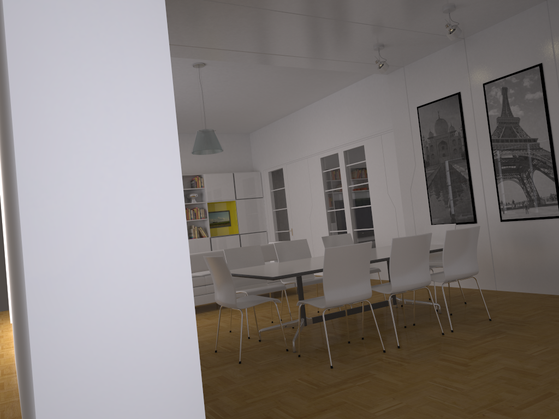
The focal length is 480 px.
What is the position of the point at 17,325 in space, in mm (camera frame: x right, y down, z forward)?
(-1348, 651, 2488)

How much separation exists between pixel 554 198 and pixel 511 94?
4.43 feet

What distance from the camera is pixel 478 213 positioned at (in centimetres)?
639

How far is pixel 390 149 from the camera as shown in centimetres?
797

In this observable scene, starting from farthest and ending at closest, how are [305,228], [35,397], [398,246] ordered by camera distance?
[305,228] > [398,246] > [35,397]

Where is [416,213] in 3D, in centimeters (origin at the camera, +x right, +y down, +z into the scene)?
(208, 22, 734)

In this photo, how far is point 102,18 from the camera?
1.27 meters

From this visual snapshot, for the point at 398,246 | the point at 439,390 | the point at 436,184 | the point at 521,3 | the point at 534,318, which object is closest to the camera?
the point at 439,390

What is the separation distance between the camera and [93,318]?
1.19 meters

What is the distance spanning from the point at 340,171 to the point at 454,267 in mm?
4798

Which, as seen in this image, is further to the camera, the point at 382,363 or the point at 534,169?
the point at 534,169

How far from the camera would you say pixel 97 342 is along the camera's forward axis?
3.90 feet

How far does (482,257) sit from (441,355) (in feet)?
9.89

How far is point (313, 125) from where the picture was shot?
9822 mm

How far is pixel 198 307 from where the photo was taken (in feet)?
24.5

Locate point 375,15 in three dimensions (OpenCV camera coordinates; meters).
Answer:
(1.06, -2.03, 5.33)

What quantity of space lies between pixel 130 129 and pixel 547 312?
480cm

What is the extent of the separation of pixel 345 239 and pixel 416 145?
6.50 ft

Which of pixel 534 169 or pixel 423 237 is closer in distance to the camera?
pixel 423 237

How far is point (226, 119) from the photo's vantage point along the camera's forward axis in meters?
10.4

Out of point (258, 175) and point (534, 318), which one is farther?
point (258, 175)

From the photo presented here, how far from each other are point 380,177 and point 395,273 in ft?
13.8

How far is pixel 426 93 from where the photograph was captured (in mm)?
7024
